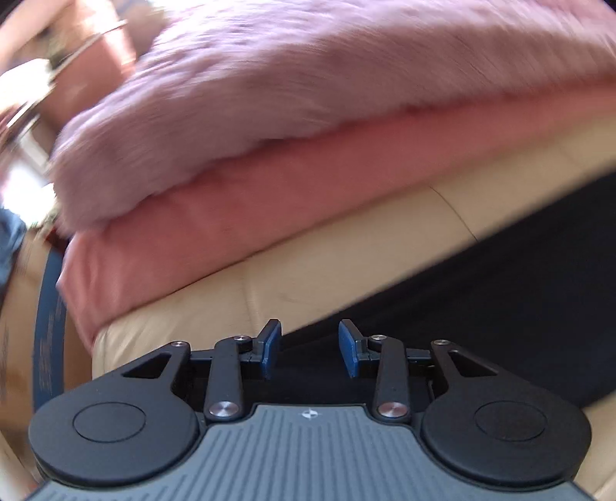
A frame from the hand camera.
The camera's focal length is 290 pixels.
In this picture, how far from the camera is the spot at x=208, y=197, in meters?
The camera is 0.267 meters from the spot at x=208, y=197.
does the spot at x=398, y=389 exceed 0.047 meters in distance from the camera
yes
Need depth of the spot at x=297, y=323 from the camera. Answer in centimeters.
That's 22.4 centimeters.
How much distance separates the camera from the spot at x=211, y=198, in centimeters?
It's roughly 26.6 centimeters from the lens.
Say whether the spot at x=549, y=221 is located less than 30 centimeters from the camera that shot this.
yes
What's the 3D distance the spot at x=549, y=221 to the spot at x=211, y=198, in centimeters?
It's about 31.8 centimeters.
